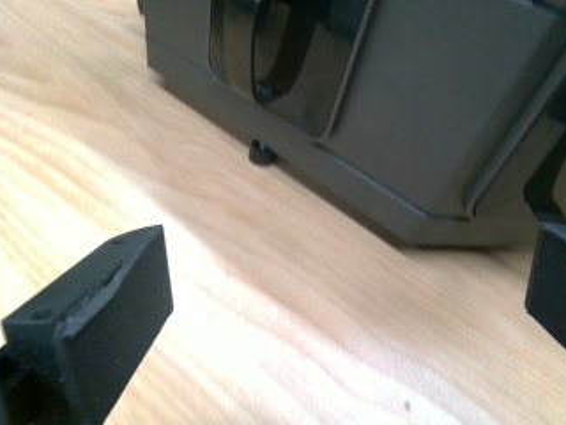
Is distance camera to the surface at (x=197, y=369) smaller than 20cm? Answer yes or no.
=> Yes.
